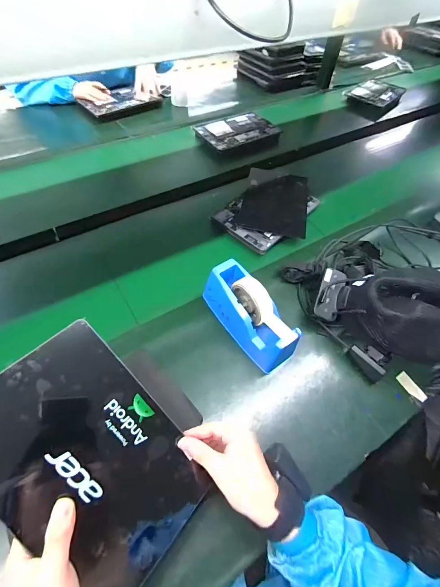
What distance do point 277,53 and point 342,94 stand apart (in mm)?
323

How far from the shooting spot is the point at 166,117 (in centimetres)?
103.9

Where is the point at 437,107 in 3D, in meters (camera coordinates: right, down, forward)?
(0.822, -0.701, 1.117)

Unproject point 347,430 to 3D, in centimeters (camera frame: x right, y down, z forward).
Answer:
(20.9, 22.5, 48.7)

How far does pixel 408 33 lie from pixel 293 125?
95.2 cm

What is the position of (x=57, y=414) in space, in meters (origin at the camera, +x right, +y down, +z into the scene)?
(-0.170, 0.126, 0.309)

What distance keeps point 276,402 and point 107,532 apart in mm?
304

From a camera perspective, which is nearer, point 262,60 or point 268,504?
point 268,504

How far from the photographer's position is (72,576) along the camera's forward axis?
0.265 m

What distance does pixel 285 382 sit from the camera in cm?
53.0

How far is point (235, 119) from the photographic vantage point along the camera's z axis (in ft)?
3.319

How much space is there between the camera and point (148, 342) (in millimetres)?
528

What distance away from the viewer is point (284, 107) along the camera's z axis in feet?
4.240

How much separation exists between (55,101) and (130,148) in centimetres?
40.4

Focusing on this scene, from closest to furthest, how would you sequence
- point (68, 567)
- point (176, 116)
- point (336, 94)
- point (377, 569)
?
point (68, 567)
point (377, 569)
point (176, 116)
point (336, 94)

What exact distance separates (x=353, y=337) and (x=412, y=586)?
33.7 centimetres

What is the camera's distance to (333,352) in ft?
1.880

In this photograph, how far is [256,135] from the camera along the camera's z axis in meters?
0.974

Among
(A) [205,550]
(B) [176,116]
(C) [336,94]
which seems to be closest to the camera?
(A) [205,550]

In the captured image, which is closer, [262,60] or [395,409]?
[395,409]

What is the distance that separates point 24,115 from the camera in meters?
1.066

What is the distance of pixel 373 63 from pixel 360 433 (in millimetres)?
1855
